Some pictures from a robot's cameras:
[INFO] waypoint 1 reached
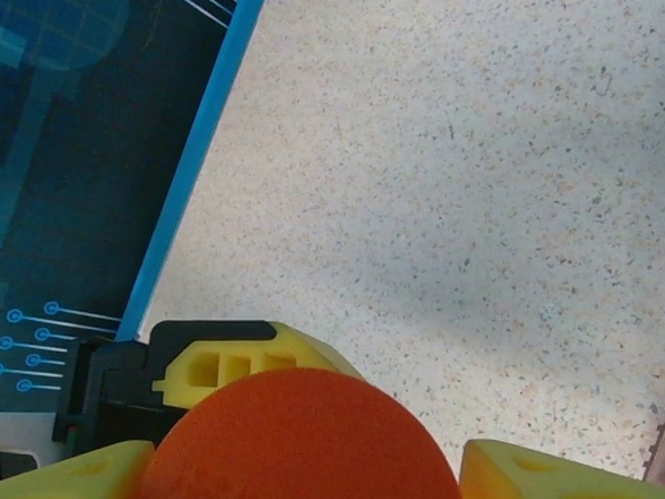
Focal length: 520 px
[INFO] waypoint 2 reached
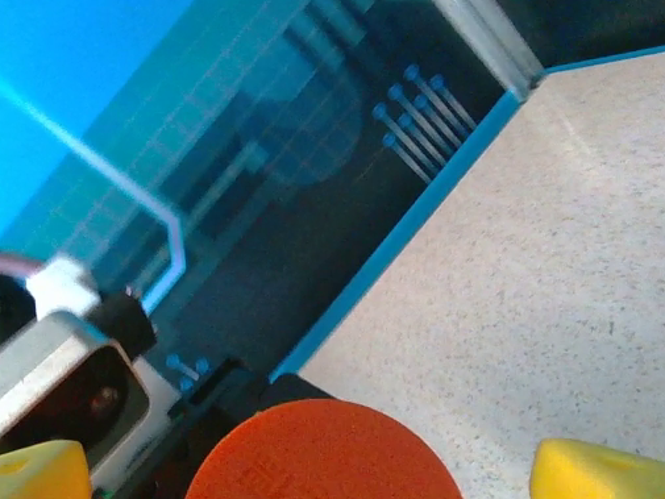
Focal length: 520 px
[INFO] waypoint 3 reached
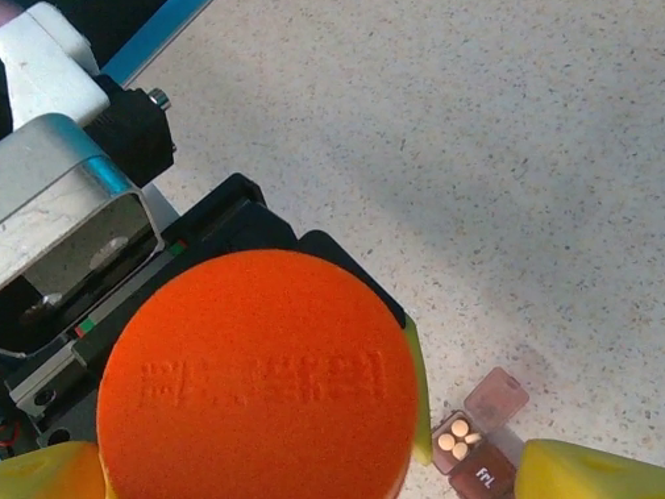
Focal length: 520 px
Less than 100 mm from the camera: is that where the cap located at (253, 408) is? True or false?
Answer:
True.
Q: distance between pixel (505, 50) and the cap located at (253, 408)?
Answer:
468 mm.
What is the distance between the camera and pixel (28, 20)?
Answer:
110 mm.
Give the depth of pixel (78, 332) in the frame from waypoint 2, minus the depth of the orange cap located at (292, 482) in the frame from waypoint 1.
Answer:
58 mm.
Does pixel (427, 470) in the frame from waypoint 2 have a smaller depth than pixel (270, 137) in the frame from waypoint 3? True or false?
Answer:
True.
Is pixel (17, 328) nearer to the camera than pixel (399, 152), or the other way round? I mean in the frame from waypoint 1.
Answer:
Pixel (399, 152).
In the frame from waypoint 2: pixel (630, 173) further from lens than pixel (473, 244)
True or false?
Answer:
False.
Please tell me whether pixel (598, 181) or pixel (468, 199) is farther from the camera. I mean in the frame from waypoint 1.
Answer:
Pixel (468, 199).
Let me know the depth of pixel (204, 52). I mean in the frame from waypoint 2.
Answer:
660 mm.
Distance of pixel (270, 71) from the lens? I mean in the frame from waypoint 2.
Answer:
694 mm.
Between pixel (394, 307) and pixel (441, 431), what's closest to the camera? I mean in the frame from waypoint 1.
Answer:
Pixel (441, 431).
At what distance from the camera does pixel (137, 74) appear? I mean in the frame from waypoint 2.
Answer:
637 mm.
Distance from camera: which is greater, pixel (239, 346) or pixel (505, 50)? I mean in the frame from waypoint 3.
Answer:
Pixel (505, 50).
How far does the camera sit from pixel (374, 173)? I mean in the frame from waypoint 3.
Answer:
463 mm.
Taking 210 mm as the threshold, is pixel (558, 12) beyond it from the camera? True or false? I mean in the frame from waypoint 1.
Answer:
True.
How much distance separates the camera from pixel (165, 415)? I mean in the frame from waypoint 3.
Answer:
73 mm.
